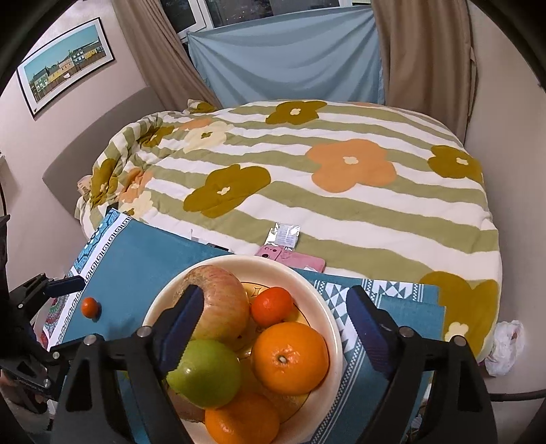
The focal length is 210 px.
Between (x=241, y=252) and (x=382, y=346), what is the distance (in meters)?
0.431

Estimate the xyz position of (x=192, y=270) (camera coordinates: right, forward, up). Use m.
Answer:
(-0.072, 0.174, -0.033)

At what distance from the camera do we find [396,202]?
463 mm

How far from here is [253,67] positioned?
107.0cm

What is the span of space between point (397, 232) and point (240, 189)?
0.449 meters

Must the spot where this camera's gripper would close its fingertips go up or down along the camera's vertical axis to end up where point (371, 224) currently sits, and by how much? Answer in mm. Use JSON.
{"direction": "up", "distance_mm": 57}

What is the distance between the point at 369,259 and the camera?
397 mm

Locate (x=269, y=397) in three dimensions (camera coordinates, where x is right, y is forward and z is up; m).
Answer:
(-0.004, 0.144, -0.144)

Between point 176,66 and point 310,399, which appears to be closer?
point 310,399

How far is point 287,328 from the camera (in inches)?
5.62

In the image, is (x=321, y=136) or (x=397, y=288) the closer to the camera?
(x=397, y=288)

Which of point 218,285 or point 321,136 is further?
point 321,136

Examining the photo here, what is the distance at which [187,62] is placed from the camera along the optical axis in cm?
105.1

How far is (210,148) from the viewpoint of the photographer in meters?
0.846

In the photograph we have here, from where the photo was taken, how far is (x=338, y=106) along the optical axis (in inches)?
31.34

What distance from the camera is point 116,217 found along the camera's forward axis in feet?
1.285

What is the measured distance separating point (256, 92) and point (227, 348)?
5.066ft

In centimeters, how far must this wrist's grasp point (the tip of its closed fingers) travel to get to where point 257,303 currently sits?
4.8

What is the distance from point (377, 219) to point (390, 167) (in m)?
0.212

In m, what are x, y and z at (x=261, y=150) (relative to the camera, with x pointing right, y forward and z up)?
(-0.045, 0.723, 0.302)

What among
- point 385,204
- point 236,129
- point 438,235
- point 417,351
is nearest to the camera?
point 417,351

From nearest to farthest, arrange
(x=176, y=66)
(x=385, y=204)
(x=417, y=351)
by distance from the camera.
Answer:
(x=417, y=351) → (x=385, y=204) → (x=176, y=66)

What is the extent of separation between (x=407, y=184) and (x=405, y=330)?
55.8cm

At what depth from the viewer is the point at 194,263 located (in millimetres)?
262

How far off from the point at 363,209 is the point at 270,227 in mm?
235

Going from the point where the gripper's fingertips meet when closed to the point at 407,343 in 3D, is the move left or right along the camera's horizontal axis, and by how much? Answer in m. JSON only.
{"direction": "right", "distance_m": 0.046}

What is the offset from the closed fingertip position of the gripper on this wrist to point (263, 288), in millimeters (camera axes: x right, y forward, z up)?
(-11, 79, -19)
